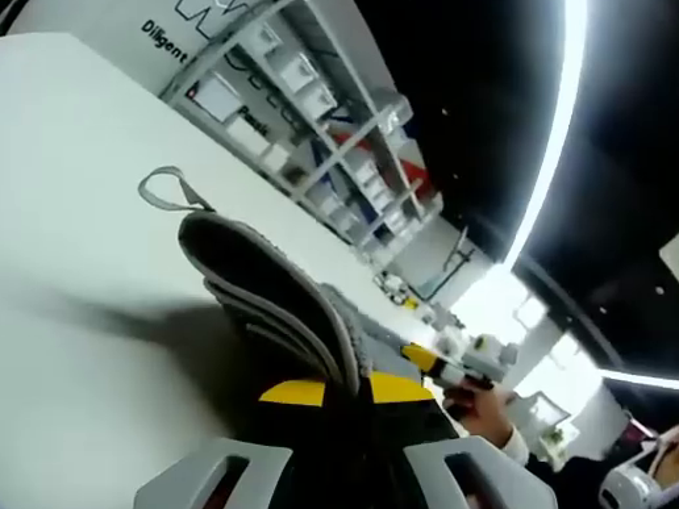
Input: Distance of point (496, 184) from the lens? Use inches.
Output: 137.2 inches
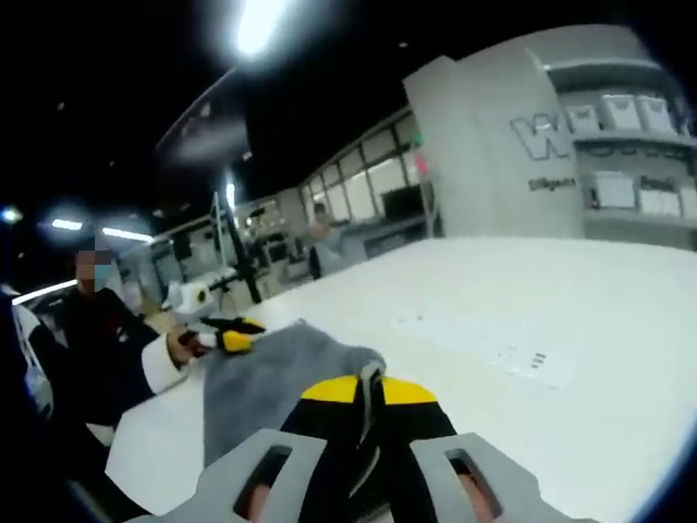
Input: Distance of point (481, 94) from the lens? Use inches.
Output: 66.1 inches
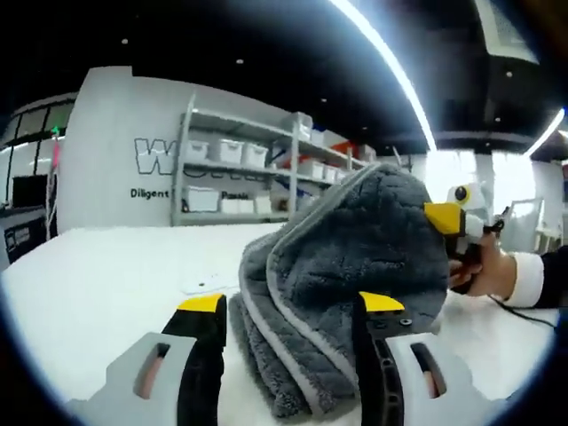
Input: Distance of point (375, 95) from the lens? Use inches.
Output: 102.4 inches
